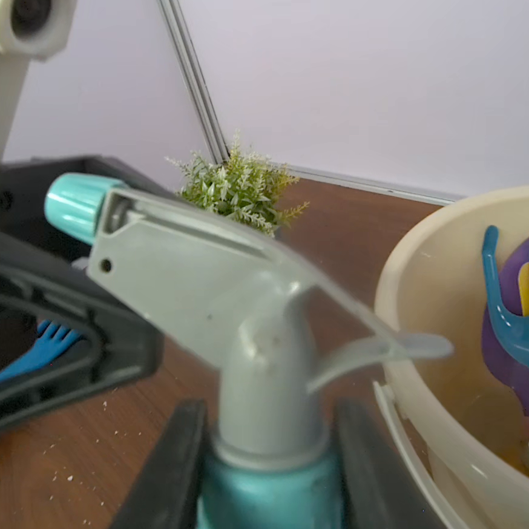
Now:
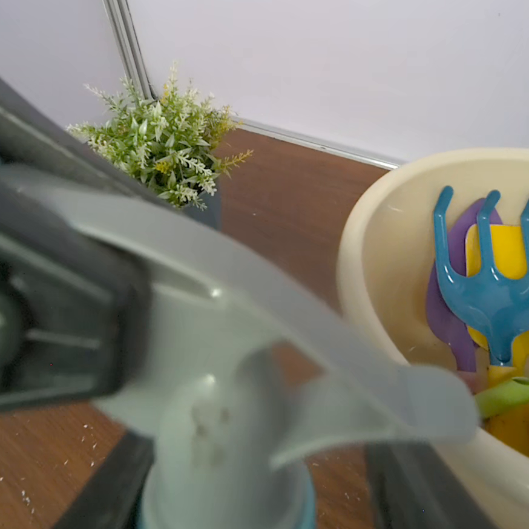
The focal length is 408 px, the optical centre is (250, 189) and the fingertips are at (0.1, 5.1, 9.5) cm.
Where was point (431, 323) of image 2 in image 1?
[491, 367]
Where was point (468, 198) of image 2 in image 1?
[518, 236]
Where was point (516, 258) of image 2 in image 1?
out of view
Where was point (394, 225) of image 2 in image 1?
[440, 267]
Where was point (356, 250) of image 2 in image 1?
[394, 285]
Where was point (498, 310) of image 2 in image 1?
out of view
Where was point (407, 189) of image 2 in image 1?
[451, 229]
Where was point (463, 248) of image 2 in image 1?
[516, 287]
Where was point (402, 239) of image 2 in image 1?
[453, 281]
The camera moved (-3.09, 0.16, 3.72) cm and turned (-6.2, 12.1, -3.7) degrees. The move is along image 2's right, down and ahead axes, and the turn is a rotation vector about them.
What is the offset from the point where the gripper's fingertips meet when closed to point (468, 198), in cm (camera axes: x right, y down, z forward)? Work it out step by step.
Match in image 1: (518, 236)
Lens distortion: small
With the camera's turn undone = (518, 236) rotated by (6.2, -12.1, 3.7) degrees = (405, 202)
Parallax in x = 405 − 468 = -63 px
Pixels from centre = 405 − 250 = 155 px
Depth = (focal length × move right − pixels from centre × move ahead) / parallax = (408 × (-3.09) − 155 × 3.72) / (-63) = (-1260.72 − 576.6) / (-63) = -1837.32 / (-63) = 29.2 cm
Right of the camera = (x − centre x) × depth / focal length = (468 − 250) × 29.2 / 408 = 15.6 cm
Down from the camera = (y − centre y) × depth / focal length = (198 − 189) × 29.2 / 408 = 0.6 cm
Offset = (right, down, depth) − fingertips = (15.6, 0.6, 29.2) − (0.1, 5.1, 9.5) = (15.5, -4.5, 19.7) cm
If I closed now, would that point be between the fingertips? no
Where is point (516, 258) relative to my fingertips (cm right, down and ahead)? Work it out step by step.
Match in image 1: out of view, so can't triangulate
Depth ≈ 28.6 cm
Right of the camera ≈ 18.6 cm
Down from the camera ≈ 4.5 cm
Offset = (right, down, depth) − fingertips = (18.6, 4.5, 28.6) − (0.1, 5.1, 9.5) = (18.5, -0.6, 19.1) cm
If I closed now, would that point be between the fingertips? no
